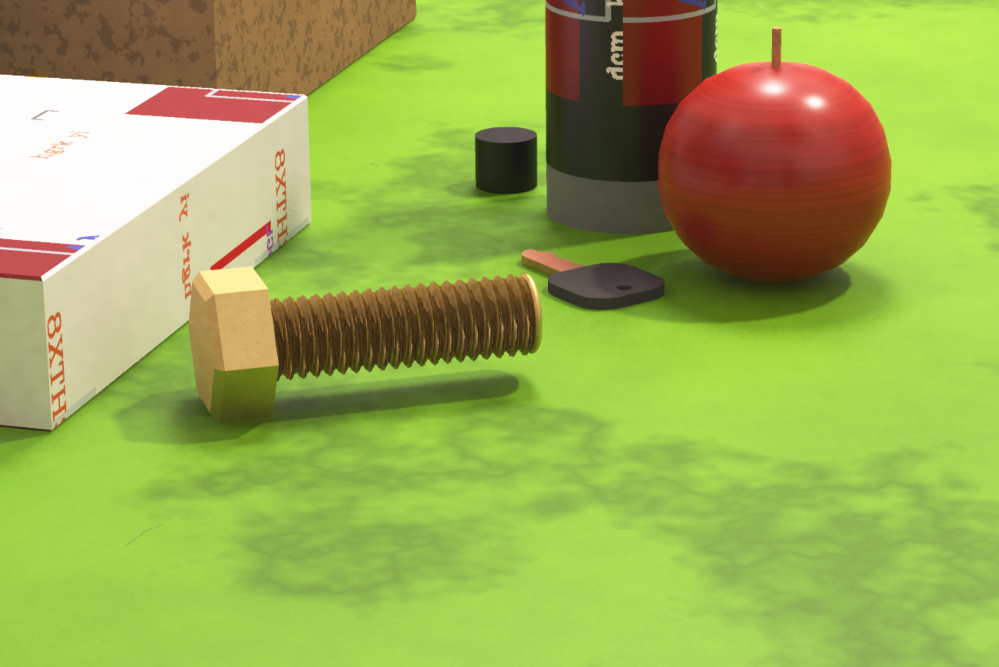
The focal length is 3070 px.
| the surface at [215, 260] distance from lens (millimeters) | 795 |
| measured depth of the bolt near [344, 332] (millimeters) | 714 |
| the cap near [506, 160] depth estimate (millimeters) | 885 |
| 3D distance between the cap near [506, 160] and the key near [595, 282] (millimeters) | 97 |
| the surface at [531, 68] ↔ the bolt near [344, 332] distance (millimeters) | 334 |
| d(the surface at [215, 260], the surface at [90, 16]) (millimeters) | 158 |
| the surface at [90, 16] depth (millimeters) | 924 |
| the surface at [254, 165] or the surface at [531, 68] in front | surface at [254, 165] |
